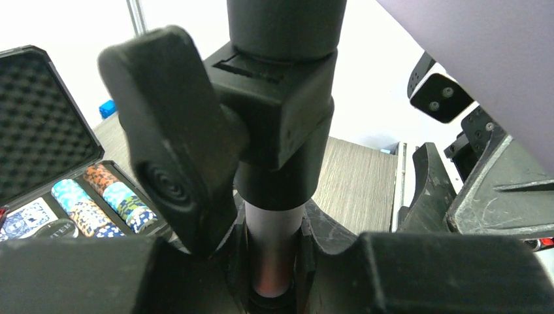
Who's farther from the camera here, point [198, 190] or point [104, 38]?
point [104, 38]
Who's farther from the camera here, point [187, 235] or point [46, 195]?
point [46, 195]
Who's farther from the camera here, point [512, 169] or point [56, 82]?
point [56, 82]
